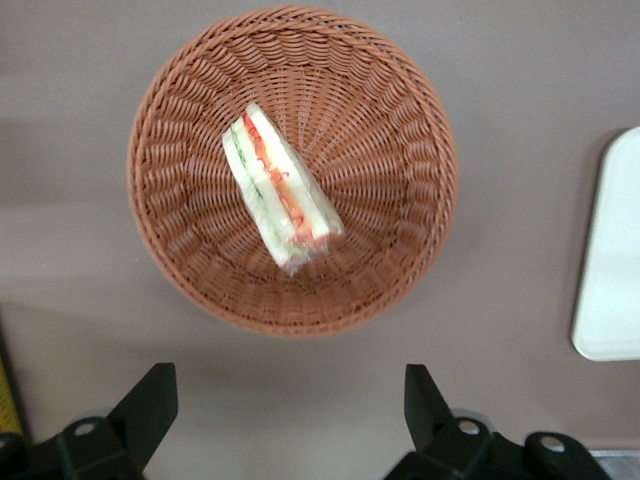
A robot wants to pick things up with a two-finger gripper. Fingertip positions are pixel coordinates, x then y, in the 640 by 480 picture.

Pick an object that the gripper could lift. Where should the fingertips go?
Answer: [[256, 249], [327, 175]]

